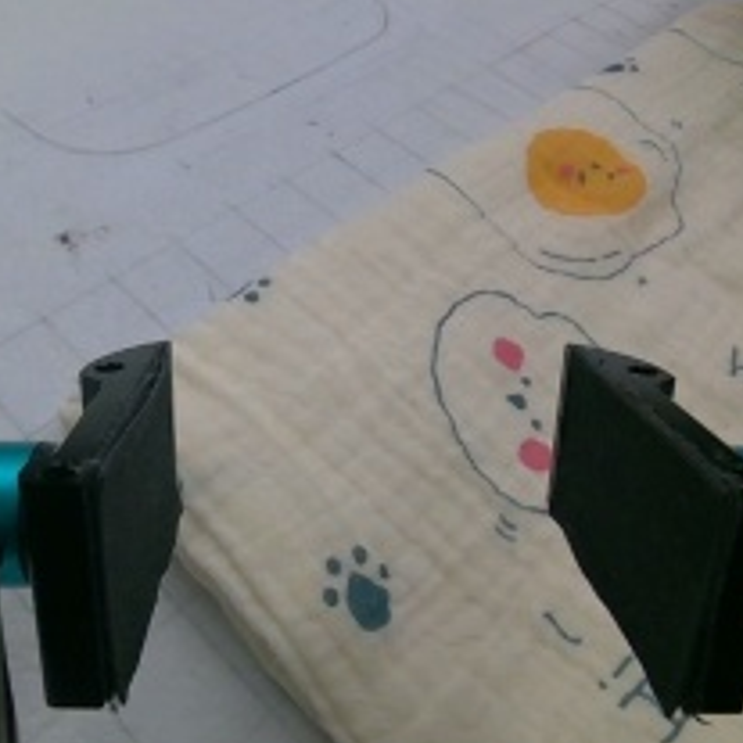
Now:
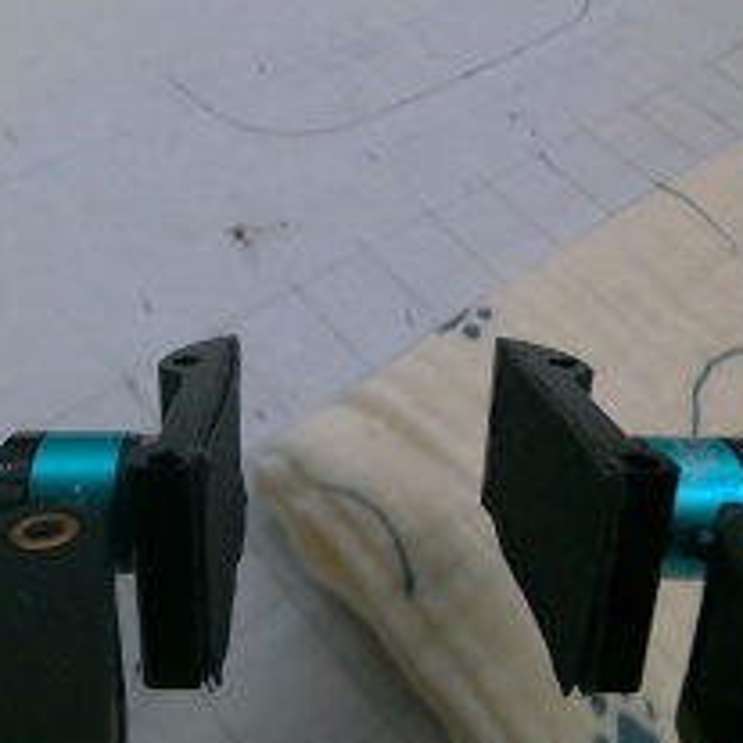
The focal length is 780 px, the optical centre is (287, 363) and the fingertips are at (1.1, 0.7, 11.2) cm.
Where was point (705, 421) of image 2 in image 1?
[443, 350]
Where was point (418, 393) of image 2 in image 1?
[200, 347]
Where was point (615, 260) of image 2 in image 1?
[379, 230]
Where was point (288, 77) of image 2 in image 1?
[114, 105]
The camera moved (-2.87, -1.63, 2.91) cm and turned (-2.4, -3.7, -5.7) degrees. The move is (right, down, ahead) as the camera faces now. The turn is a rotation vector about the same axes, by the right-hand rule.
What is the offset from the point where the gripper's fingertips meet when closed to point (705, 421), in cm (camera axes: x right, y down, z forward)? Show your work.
Same point in image 1: (443, 350)
Lens distortion: small
Without the rotation = (443, 350) rotated by (2.4, 3.7, 5.7) degrees = (498, 335)
Disparity in x = 498 - 705 = -207 px
Pixels from centre = 498 - 287 = 211 px
Depth = (focal length * move right - pixels from centre * move ahead) / disparity = (780 * (-2.87) - 211 * 2.91) / (-207) = (-2238.6 - 614.01) / (-207) = -2852.61 / (-207) = 13.8 cm
Right of the camera = (x - centre x) * depth / focal length = (705 - 287) * 13.8 / 780 = 7.4 cm
Down from the camera = (y - centre y) * depth / focal length = (421 - 363) * 13.8 / 780 = 1.0 cm
Offset = (right, down, depth) - fingertips = (7.4, 1.0, 13.8) - (1.1, 0.7, 11.2) = (6.3, 0.3, 2.6) cm
Would the fingertips close on that exact spot? no
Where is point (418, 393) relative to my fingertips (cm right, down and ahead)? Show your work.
Same point in image 1: (200, 347)
Lens distortion: small
Without the rotation = (200, 347) rotated by (2.4, 3.7, 5.7) degrees = (254, 308)
Disparity in x = 254 - 418 = -164 px
Pixels from centre = 254 - 287 = -33 px
Depth = (focal length * move right - pixels from centre * move ahead) / disparity = (780 * (-2.87) - (-33) * 2.91) / (-164) = (-2238.6 - (-96.03)) / (-164) = -2142.57 / (-164) = 13.1 cm
Right of the camera = (x - centre x) * depth / focal length = (418 - 287) * 13.1 / 780 = 2.2 cm
Down from the camera = (y - centre y) * depth / focal length = (393 - 363) * 13.1 / 780 = 0.5 cm
Offset = (right, down, depth) - fingertips = (2.2, 0.5, 13.1) - (1.1, 0.7, 11.2) = (1.1, -0.2, 1.9) cm
Would the fingertips close on that exact spot? no
